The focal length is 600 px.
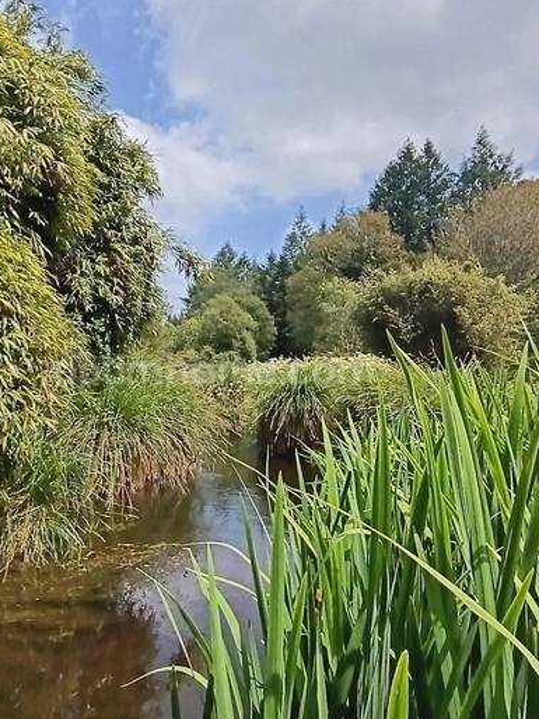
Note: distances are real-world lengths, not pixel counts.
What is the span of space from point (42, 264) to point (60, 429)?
122cm

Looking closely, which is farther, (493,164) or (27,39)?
(493,164)

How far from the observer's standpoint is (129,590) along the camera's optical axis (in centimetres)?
332

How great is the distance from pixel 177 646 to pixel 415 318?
9.21m

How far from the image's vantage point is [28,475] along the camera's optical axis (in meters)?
3.72

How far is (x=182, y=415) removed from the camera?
19.0 feet

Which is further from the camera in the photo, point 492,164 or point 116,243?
point 492,164

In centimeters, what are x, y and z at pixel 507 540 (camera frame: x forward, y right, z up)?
(64, 24, -18)

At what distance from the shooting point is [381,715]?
29.4 inches

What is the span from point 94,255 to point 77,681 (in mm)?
3609

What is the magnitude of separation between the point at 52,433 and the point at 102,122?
9.48 feet

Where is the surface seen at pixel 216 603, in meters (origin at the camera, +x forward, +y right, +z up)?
(0.82, -0.07, -0.33)

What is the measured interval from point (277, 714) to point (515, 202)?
1929 cm

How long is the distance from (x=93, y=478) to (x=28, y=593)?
1332mm

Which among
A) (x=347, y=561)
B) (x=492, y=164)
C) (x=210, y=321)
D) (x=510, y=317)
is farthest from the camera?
(x=492, y=164)

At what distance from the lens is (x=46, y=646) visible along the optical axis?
103 inches

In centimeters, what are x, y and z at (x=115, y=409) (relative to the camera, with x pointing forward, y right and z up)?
(501, -131, -42)

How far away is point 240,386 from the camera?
9135 mm

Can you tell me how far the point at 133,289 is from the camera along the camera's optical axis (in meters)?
5.36

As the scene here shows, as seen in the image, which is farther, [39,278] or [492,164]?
[492,164]

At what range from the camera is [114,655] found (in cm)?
260

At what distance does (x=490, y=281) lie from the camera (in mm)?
11376

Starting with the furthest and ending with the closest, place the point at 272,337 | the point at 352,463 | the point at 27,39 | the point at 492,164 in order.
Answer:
the point at 492,164 → the point at 272,337 → the point at 27,39 → the point at 352,463
